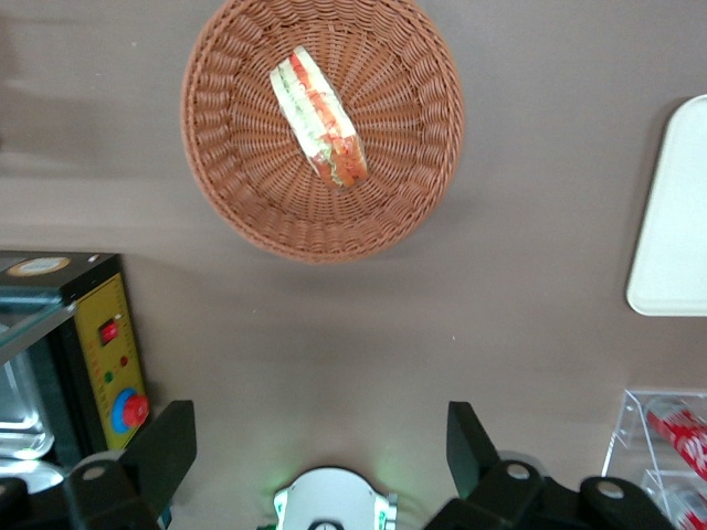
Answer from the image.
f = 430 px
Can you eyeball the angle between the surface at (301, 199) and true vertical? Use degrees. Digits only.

87

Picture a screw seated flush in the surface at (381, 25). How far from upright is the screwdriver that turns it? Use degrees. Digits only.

59

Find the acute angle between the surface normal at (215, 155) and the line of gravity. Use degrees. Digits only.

62

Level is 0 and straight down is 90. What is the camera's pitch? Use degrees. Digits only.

69

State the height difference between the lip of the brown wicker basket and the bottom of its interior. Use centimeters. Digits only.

4.5

